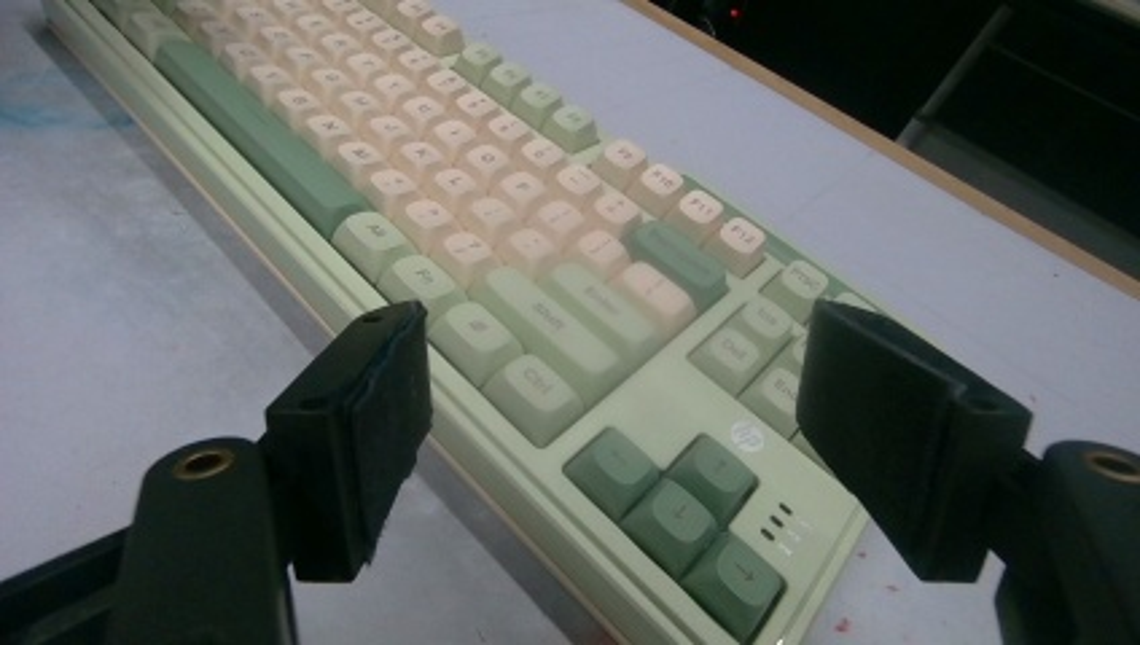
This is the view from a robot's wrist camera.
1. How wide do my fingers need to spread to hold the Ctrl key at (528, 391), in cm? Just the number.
2.2
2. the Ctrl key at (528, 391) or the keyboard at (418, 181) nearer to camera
Ctrl key
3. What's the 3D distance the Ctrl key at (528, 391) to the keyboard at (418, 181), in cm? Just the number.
9.5
